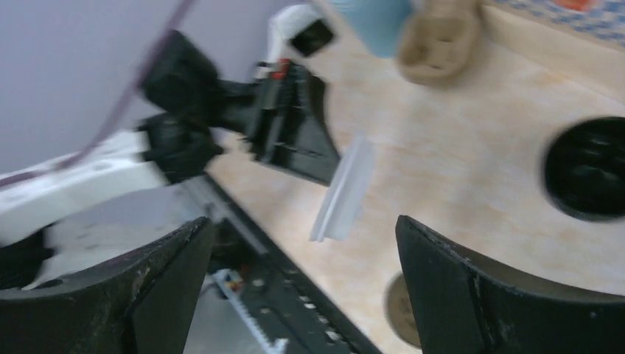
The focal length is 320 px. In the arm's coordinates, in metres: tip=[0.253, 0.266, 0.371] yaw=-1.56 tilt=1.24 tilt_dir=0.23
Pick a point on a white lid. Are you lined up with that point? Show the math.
White lid: at (341, 206)
Going straight down, the gripper lands at: (450, 261)
Offset right in the picture ≈ -0.007 m
Offset up in the picture ≈ 0.020 m
Picture right, in the arm's axes = (cos(yaw), sin(yaw)) = (cos(-1.56), sin(-1.56)) = (0.011, -1.000)
Picture up, in the arm's axes = (-sin(yaw), cos(yaw)) = (1.000, 0.011)
Move = offset right × picture right + offset up × picture up = -0.007 × (0.011, -1.000) + 0.020 × (1.000, 0.011) = (0.020, 0.007) m
Target = tip + move = (0.253, 0.266) + (0.020, 0.007) = (0.273, 0.273) m
Length of the move = √(0.020² + 0.007²) = 0.021 m
Lined up (within 0.02 m)? 0.021 ≥ 0.02, so no
